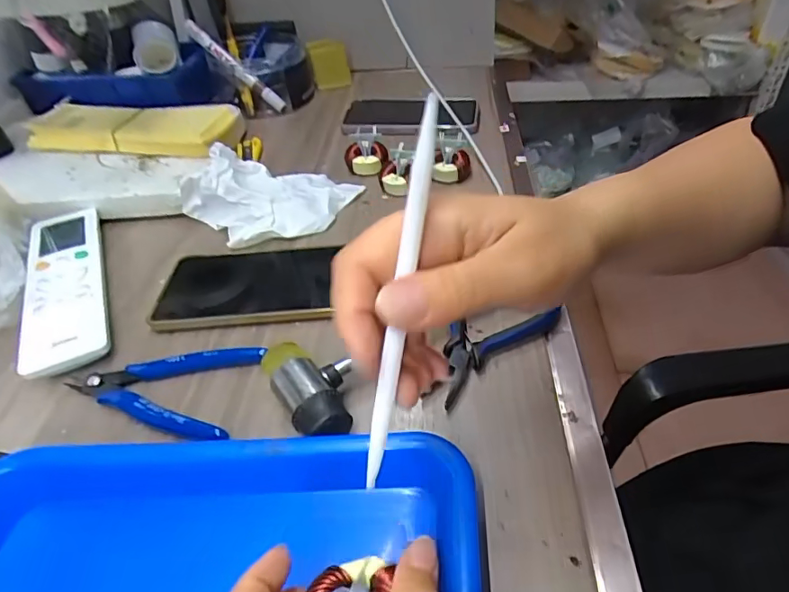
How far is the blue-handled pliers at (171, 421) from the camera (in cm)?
31.4
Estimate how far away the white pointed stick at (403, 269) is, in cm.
17.3
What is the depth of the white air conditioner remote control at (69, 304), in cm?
37.9
